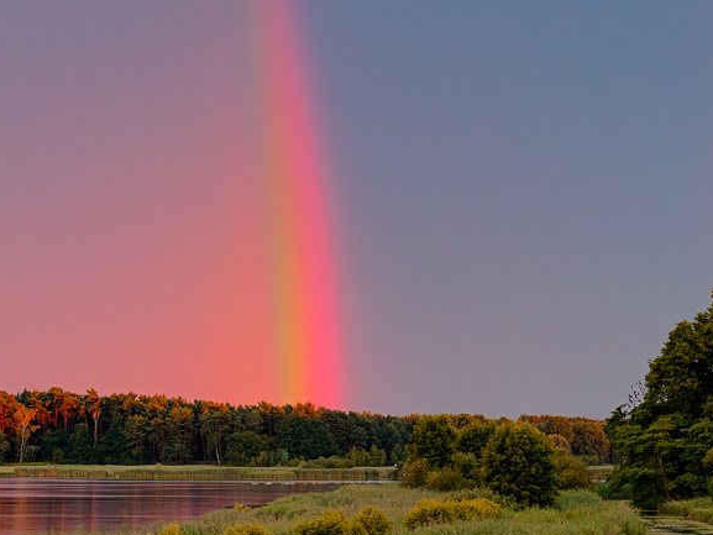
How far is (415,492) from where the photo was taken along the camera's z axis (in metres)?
66.5

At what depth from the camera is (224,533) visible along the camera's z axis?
3587cm

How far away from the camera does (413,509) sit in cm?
4721

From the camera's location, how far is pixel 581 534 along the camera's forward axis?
45689 millimetres

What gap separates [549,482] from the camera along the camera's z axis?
2390 inches

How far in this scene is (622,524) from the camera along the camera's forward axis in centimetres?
5238

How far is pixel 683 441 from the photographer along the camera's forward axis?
77198mm
